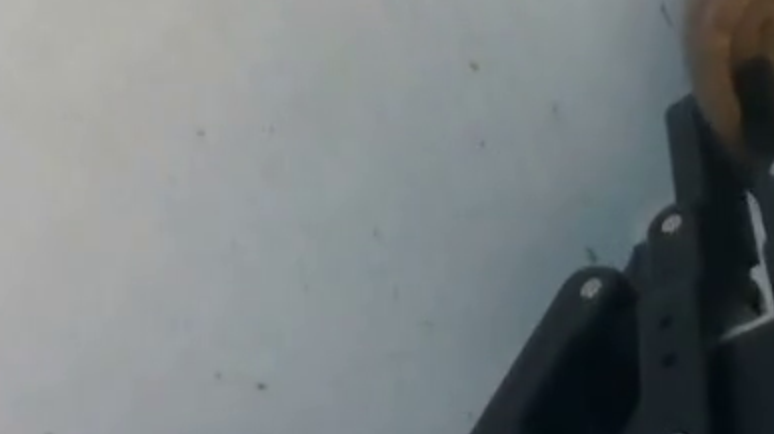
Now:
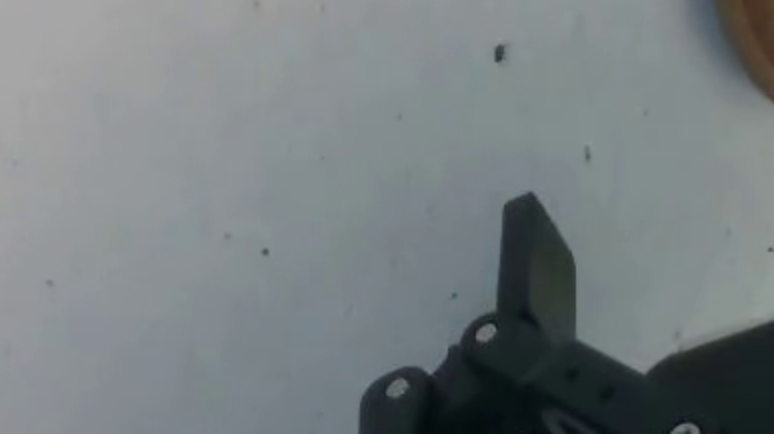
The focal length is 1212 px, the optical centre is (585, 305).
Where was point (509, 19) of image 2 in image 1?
[477, 119]
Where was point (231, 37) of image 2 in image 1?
[177, 169]
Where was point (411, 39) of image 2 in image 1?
[369, 150]
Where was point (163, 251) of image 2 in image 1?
[154, 393]
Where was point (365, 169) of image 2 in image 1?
[347, 291]
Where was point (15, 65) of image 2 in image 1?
out of view
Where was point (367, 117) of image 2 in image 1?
[338, 237]
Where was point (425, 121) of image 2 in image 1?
[402, 235]
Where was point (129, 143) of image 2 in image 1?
[96, 288]
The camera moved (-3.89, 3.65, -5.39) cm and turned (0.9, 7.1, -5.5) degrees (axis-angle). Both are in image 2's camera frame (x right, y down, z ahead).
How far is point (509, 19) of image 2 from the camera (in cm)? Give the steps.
In image 1: (477, 119)
Lens distortion: small
Corrected for the turn = (477, 119) rotated by (-0.9, -7.1, 5.5) degrees = (342, 118)
Disparity in x = 342 - 509 = -167 px
Pixels from centre = 342 - 585 = -243 px
Depth = (focal length * move right - pixels from centre * move ahead) / disparity = (1212 * (-3.89) - (-243) * (-5.39)) / (-167) = (-4714.68 - 1309.77) / (-167) = -6024.45 / (-167) = 36.1 cm
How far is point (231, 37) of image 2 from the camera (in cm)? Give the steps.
In image 1: (177, 169)
Lens distortion: small
Corrected for the turn = (177, 169) rotated by (-0.9, -7.1, 5.5) degrees = (18, 134)
Disparity in x = 18 - 231 = -213 px
Pixels from centre = 18 - 585 = -567 px
Depth = (focal length * move right - pixels from centre * move ahead) / disparity = (1212 * (-3.89) - (-567) * (-5.39)) / (-213) = (-4714.68 - 3056.13) / (-213) = -7770.81 / (-213) = 36.5 cm
